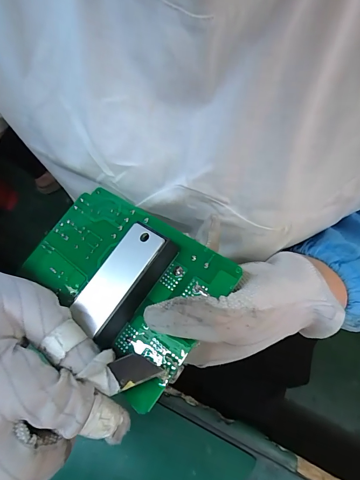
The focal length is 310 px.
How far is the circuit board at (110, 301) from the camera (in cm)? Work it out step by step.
Edges: (45, 235), (194, 346)
Real size ~ 12.3 cm
Size in pixels = sqrt((194 - 45)**2 + (346 - 235)**2) = 186 px
Distance from the camera = focal length * real size / size in pixels = 310 * 12.3 / 186 = 20.5 cm
